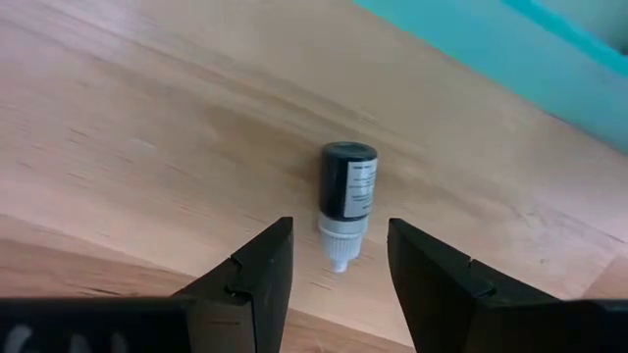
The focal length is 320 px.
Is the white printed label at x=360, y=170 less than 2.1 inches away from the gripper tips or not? yep
